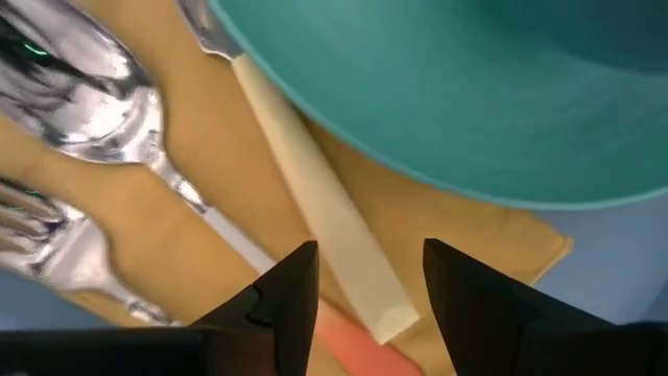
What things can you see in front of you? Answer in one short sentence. I can see a spoon, a fork, a utensil with a cream handle, a teal dish and an orange-tan cloth on a blue surface.
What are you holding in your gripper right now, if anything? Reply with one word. Nothing
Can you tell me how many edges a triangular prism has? Nine edges
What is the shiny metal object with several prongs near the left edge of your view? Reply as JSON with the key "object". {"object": "fork"}
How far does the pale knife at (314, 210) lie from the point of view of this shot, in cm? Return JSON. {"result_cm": 11.2}
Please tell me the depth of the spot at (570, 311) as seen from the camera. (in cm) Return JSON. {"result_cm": 6.1}
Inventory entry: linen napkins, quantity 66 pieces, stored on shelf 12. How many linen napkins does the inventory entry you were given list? 66 pieces
